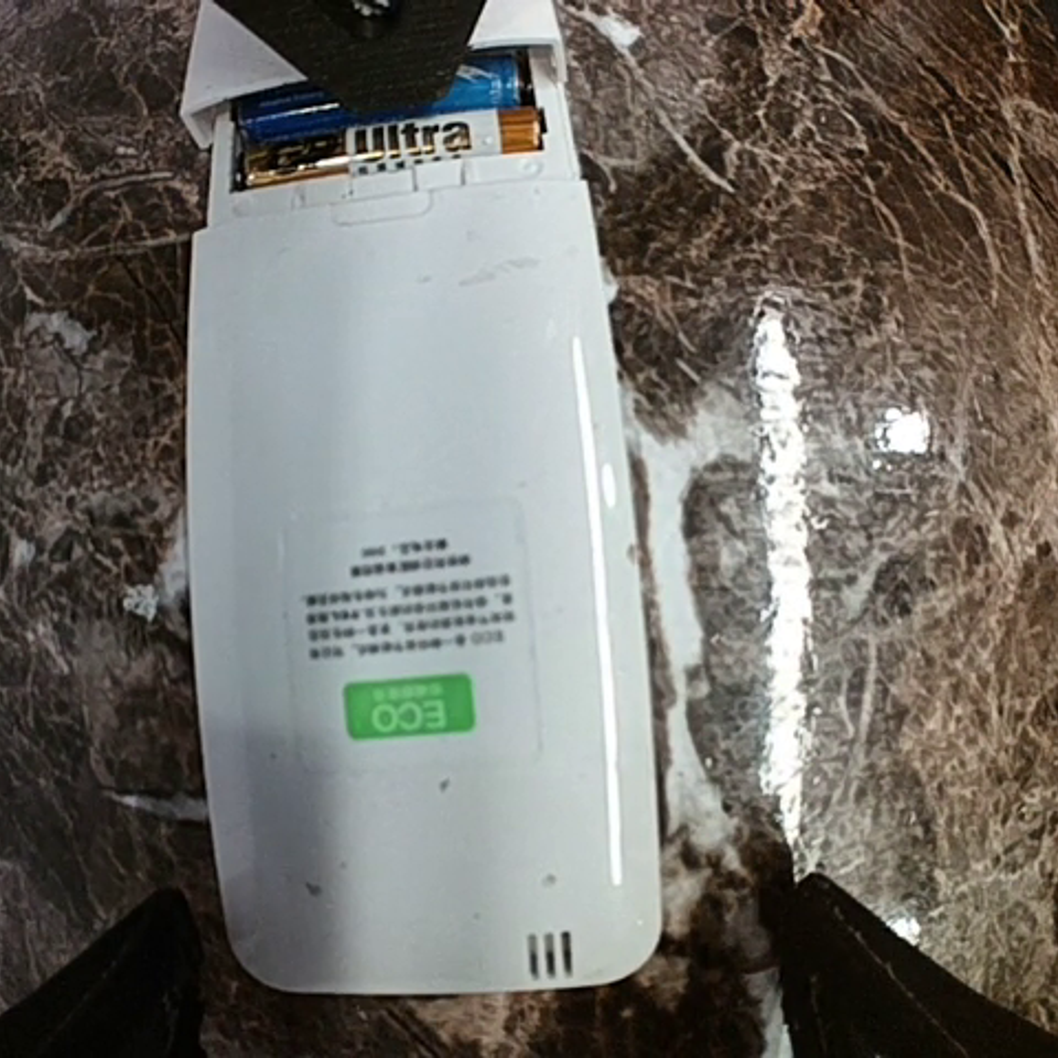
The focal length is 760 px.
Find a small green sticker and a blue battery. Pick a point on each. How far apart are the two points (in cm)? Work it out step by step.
Small green sticker: at (413, 706), depth ≈ 8.4 cm
Blue battery: at (296, 111), depth ≈ 9.5 cm
Difference in the image plane ≈ 8.2 cm
Depth difference = 9.5 - 8.4 = 1.1 cm
Distance = √(difference in the image plane² + depth difference²) = √(8.2² + 1.1²) = 8.3 cm
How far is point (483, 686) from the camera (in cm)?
8.4
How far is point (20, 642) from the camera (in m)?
0.106
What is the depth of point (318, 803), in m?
0.084
